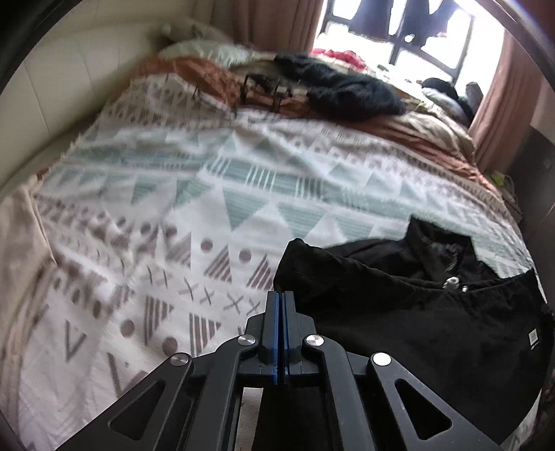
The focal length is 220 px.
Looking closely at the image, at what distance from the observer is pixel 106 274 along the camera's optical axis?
17.0cm

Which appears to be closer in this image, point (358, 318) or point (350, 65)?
point (358, 318)

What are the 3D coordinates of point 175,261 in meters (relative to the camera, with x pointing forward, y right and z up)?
(0.200, -0.104, -0.035)

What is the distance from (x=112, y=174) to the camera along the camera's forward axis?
0.964 feet

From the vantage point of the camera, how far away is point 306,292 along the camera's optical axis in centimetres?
15.1

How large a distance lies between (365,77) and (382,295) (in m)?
0.919

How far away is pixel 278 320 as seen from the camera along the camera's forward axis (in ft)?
0.298

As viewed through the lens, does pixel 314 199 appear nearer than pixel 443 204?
Yes

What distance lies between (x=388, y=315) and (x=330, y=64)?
1.337 metres

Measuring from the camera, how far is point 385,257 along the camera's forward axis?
228 millimetres

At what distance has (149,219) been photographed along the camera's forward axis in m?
0.237

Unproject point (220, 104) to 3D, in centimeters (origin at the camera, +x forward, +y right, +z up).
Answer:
(50.4, -15.4, 33.1)

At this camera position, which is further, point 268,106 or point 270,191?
point 268,106

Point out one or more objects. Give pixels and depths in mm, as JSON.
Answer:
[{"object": "black garment", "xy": [399, 313], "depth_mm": 156}]

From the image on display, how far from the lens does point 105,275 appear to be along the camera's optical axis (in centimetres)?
16.9

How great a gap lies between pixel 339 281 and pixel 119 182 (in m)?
0.349

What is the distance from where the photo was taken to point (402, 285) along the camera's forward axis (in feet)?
0.509

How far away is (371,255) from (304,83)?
772 millimetres
